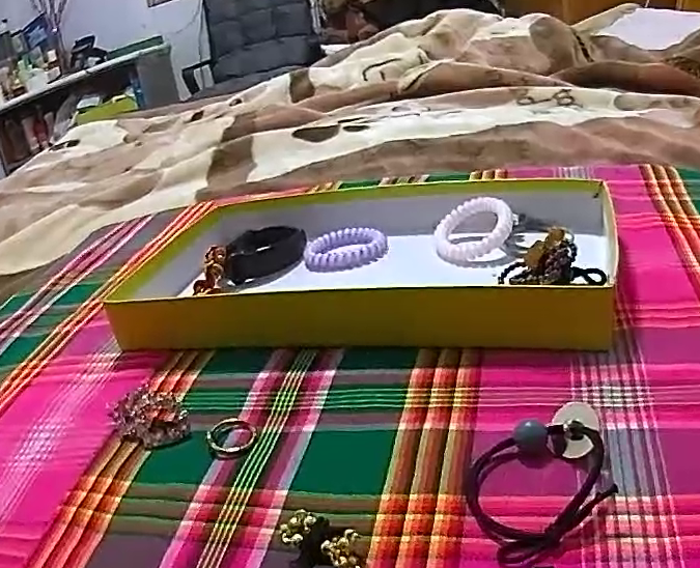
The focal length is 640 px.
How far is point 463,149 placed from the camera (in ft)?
2.701

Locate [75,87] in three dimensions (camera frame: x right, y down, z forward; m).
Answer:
(-1.176, -0.889, 2.485)

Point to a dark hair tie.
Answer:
[538,494]

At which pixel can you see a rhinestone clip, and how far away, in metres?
(149,417), 0.297 metres

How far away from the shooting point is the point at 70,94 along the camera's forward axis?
249.1 centimetres

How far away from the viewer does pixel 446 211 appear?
0.428 metres

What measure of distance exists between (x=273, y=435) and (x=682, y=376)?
0.179m

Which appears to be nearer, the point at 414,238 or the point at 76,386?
the point at 76,386

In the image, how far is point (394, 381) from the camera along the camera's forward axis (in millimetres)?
283

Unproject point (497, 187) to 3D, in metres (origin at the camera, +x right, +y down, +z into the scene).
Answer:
(0.094, -0.066, 0.411)

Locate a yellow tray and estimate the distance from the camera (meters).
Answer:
(362, 323), 0.309 meters

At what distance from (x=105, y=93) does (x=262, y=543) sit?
2669 mm

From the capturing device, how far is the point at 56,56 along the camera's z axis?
2.536 m

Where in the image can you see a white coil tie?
(473, 230)

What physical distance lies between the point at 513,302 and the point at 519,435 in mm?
73

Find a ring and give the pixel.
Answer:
[229, 437]

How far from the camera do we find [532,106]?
1.029 metres

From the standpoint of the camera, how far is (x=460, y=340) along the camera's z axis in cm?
29.7

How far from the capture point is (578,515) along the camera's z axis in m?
0.185

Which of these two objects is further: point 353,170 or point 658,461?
point 353,170

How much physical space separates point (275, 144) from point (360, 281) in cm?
66.1
